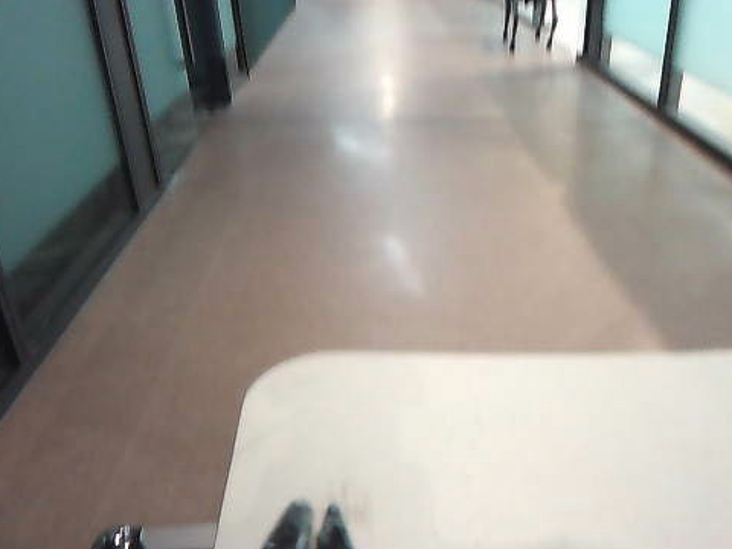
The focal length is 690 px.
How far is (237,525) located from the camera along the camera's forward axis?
309mm

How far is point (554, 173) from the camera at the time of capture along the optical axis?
109.93 inches

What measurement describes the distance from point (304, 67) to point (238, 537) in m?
4.803

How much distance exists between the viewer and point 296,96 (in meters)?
4.102

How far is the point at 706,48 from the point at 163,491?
9.058ft

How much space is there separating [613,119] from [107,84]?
236.0 centimetres

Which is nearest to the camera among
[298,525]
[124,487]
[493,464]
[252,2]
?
[298,525]

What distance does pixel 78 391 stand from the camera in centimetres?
165.8

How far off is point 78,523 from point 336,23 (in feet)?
17.571

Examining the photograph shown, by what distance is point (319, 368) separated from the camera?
41.2 cm

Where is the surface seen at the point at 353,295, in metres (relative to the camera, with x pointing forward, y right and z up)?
(2.006, -0.037, -0.060)

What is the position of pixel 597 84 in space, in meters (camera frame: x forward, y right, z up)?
(4.054, 1.368, 1.125)

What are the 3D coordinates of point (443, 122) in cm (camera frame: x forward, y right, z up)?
(349.3, 39.2, 77.3)

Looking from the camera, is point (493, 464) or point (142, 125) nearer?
point (493, 464)

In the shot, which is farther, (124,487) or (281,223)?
(281,223)

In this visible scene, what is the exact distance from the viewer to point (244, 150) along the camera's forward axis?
3.244 meters

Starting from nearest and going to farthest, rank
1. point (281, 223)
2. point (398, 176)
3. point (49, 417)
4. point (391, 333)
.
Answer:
point (49, 417) → point (391, 333) → point (281, 223) → point (398, 176)

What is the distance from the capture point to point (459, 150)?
3.099 meters

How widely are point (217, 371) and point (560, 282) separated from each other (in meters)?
0.999

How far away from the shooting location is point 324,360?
1.372 ft

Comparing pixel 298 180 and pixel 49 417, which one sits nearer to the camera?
pixel 49 417

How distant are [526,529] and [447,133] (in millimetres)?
3156

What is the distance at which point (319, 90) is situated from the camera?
423.9 centimetres
